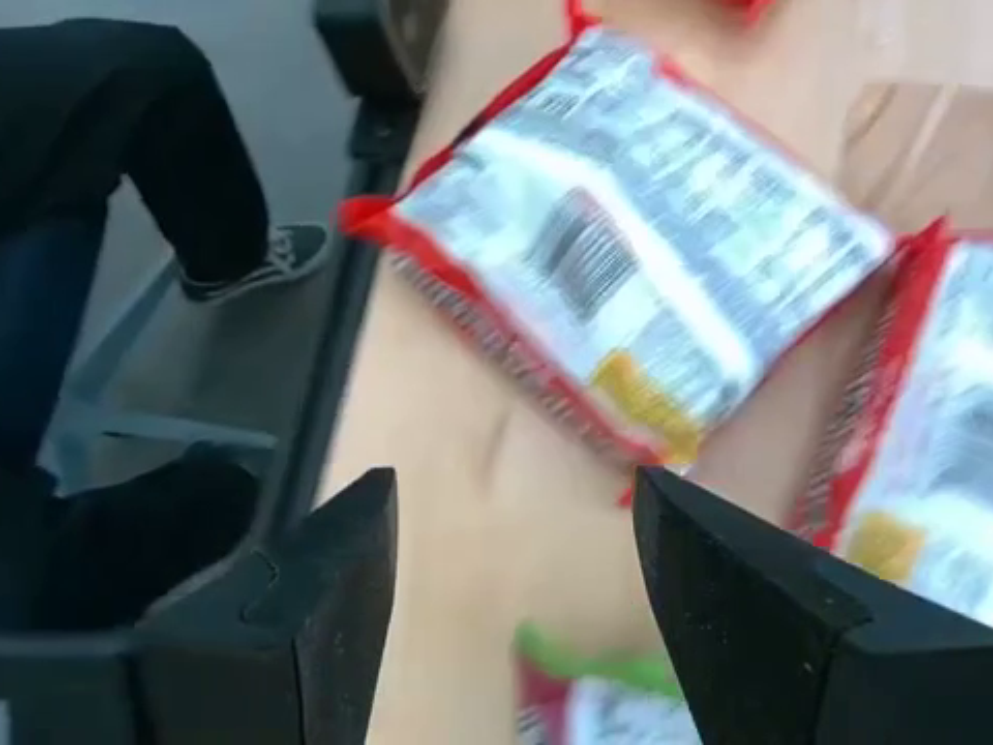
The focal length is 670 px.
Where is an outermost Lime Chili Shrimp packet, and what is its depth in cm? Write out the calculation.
Position in the image: (627, 247)
Endpoints: (500, 360), (727, 106)
Size in the image = √((727 − 500)² + (360 − 106)²) = 341 px
Physical size ≈ 10.2 cm
Depth = focal length × physical size / size in the image = 670 × 10.2 / 341 = 20.0 cm
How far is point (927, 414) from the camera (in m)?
0.17
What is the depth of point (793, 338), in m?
0.18
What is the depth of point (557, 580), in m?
0.21
